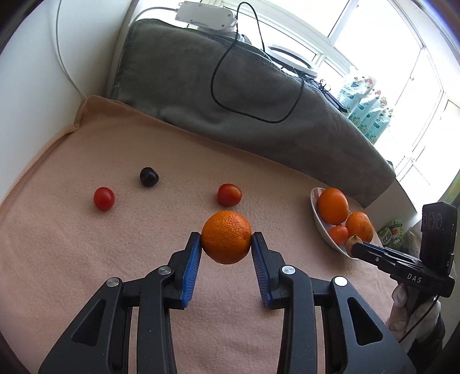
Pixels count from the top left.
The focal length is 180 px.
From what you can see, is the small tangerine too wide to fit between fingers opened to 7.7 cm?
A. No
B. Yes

A.

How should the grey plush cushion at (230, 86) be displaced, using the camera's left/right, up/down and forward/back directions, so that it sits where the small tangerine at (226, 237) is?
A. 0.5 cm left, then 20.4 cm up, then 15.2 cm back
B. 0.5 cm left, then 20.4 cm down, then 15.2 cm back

B.

